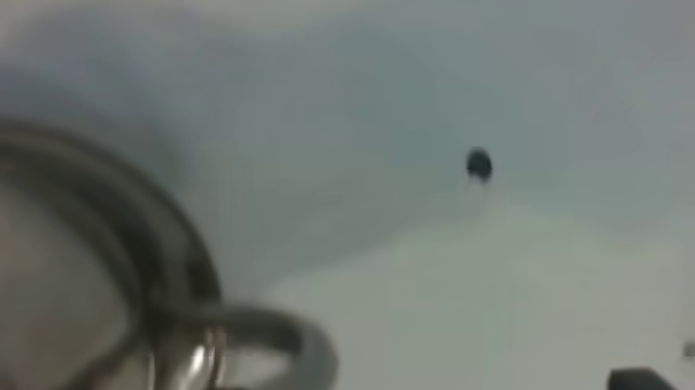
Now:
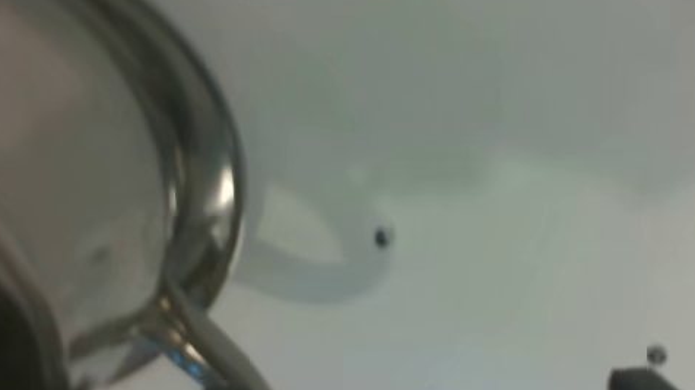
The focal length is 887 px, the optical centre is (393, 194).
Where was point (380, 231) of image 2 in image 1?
out of view
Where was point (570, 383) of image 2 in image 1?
out of view
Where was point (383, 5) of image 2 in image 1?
[339, 236]
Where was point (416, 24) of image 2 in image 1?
[367, 253]
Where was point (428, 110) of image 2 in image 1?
[372, 325]
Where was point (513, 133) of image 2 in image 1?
[444, 349]
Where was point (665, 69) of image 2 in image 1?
[574, 303]
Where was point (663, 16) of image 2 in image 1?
[574, 260]
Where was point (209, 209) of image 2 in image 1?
out of view
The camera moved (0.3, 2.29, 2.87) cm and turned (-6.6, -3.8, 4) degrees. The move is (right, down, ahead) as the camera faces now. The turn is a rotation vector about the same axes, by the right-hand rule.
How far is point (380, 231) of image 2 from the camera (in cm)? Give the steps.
In image 1: out of view, so can't triangulate
Depth ≈ 18.4 cm
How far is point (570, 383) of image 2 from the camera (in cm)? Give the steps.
In image 1: out of view, so can't triangulate
Depth ≈ 19.7 cm
